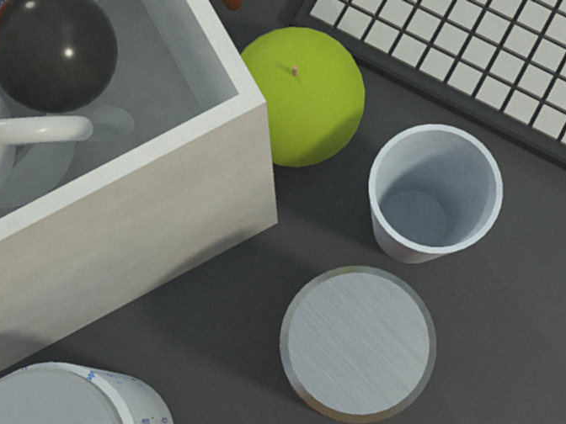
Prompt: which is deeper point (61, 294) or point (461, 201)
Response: point (461, 201)

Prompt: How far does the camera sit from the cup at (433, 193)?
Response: 21.1 inches

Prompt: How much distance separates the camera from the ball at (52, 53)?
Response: 14.6 inches

